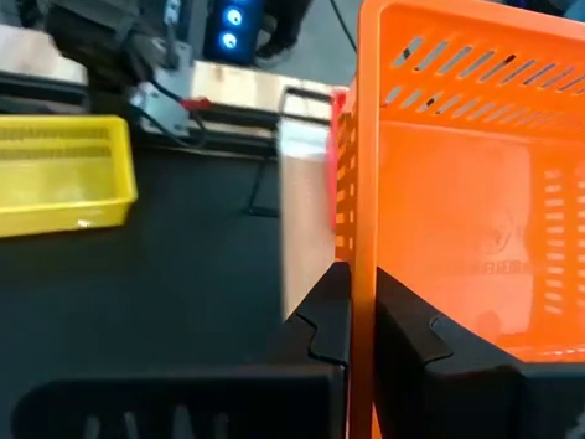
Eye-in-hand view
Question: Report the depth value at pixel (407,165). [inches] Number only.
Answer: 6.8

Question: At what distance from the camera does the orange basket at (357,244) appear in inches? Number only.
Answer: 3.3

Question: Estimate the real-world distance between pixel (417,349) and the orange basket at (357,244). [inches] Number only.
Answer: 1.1

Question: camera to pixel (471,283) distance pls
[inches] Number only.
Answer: 7.0

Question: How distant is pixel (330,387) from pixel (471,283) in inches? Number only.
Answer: 6.4

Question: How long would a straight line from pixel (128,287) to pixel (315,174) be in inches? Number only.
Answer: 8.3

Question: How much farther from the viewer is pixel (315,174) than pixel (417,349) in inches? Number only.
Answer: 11.2

